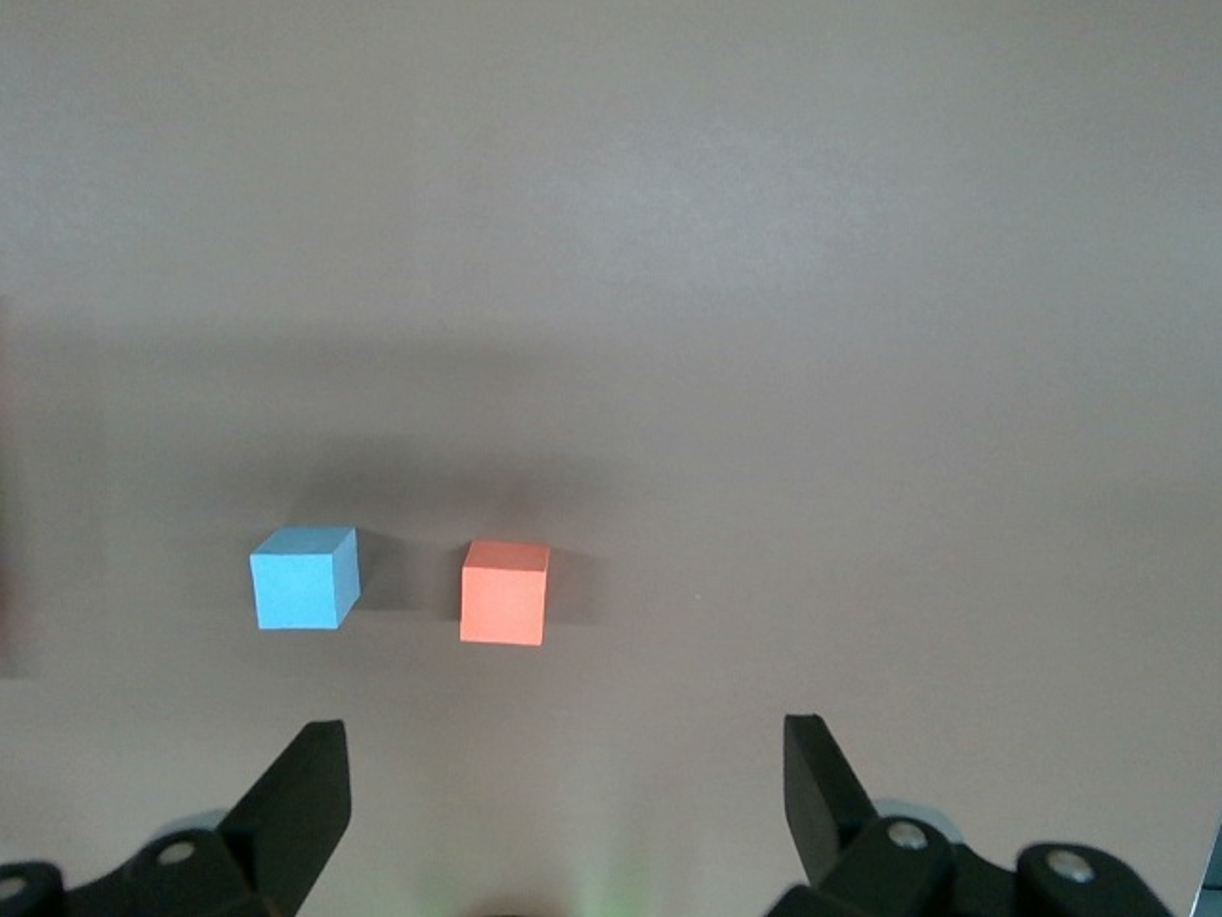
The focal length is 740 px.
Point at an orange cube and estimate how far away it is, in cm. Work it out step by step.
Pixel: (503, 593)
Edges: (500, 642), (507, 543)
Span in pixels = √((507 - 500)² + (642 - 543)²) = 99 px
Actual span ≈ 7.7 cm
Distance = focal length · actual span / span in pixels = 740 · 7.7 / 99 = 57.6 cm
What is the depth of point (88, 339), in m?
0.546
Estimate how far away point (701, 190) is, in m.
0.543
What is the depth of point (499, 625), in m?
0.556
